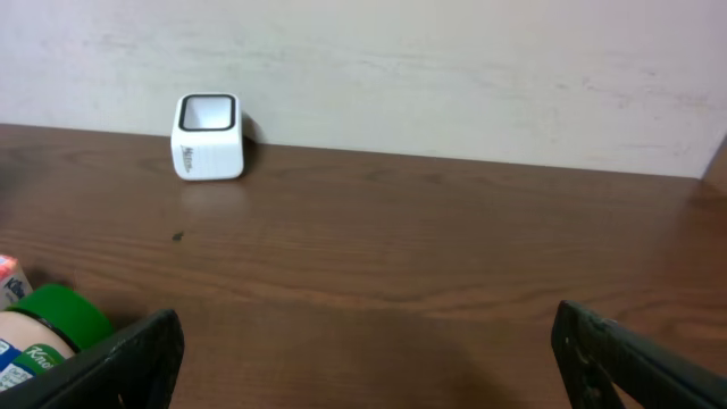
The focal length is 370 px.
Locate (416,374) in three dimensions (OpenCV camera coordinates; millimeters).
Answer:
(41, 126, 269)

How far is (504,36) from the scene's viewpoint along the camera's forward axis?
1.661ft

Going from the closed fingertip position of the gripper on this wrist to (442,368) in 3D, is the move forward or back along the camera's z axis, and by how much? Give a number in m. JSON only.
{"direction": "forward", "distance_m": 0.179}

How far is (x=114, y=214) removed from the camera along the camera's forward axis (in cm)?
41.5

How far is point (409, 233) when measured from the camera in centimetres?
41.9

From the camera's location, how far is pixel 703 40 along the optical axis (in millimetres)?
494

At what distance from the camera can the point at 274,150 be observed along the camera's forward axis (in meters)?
0.587

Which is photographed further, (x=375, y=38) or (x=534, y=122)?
(x=534, y=122)

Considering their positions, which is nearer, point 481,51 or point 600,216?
point 600,216

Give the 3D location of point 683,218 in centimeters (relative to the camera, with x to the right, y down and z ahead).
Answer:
(43.2, 2.1, 48.8)

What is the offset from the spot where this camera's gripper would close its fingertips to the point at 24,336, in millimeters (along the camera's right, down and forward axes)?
(-185, 39, 107)

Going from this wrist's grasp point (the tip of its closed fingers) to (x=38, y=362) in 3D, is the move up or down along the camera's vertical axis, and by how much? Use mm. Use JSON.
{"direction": "down", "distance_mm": 53}

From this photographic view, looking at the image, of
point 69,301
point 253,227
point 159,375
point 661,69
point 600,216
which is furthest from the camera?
point 661,69

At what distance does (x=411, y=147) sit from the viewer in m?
0.596

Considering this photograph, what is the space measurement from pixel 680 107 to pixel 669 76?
2.17 inches

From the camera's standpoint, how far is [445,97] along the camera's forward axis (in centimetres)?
55.3

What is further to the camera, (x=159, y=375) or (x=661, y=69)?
(x=661, y=69)

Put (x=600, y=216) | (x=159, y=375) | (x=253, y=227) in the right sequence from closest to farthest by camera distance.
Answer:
(x=159, y=375)
(x=253, y=227)
(x=600, y=216)

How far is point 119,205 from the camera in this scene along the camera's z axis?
0.432 metres

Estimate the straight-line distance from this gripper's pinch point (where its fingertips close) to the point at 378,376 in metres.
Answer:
0.194

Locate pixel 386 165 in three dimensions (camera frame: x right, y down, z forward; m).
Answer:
(0.041, -0.058, 0.568)

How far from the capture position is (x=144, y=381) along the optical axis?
0.083 meters

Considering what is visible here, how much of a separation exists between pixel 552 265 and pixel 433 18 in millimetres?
352

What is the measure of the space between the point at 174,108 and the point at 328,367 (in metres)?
0.499

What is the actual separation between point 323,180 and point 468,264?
9.15 inches

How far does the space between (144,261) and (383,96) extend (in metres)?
0.385

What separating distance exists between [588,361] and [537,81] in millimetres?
543
